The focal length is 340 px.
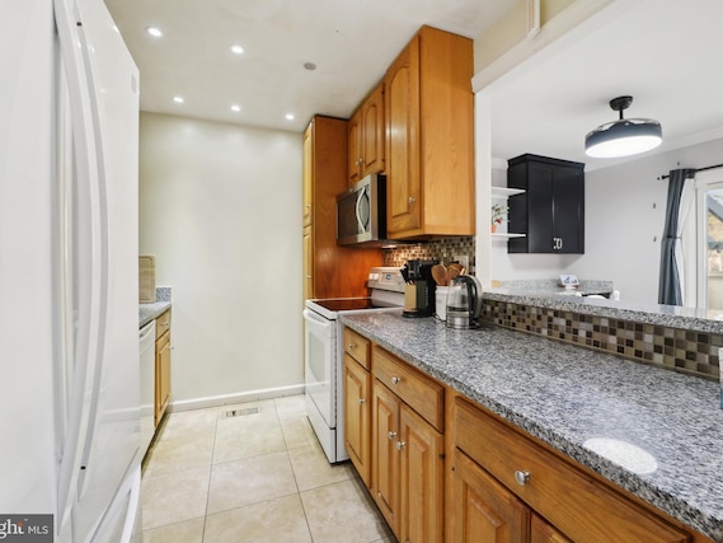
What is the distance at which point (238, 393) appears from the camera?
302 cm

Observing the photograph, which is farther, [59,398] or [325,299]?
[325,299]

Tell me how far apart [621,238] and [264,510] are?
4368mm

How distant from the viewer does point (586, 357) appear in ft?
3.60

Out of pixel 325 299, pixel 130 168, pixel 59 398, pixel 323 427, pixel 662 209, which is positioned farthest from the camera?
pixel 662 209

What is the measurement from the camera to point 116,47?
2.92ft

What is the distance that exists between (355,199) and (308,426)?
5.74ft

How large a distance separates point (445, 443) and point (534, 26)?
5.75 ft

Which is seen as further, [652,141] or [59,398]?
[652,141]

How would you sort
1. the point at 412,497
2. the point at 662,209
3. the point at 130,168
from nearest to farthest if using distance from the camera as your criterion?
the point at 130,168
the point at 412,497
the point at 662,209

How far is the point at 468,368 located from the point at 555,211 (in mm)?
3610

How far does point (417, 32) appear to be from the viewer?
181 cm

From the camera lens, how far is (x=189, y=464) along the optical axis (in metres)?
2.11

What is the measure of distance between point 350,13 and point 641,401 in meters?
1.97

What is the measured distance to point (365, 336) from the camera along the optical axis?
1631mm

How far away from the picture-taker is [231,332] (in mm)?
3034

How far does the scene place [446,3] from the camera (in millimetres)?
1593

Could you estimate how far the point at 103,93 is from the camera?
78cm

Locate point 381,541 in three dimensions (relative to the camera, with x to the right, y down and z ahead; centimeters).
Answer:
(9, 119, 148)

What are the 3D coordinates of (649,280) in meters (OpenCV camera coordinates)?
(3.14, 0.10, 3.54)

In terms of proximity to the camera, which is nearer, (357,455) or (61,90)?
(61,90)

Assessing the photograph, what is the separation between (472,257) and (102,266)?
1.71 m

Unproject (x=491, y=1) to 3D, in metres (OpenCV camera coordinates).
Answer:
(0.62, -1.28, 1.58)
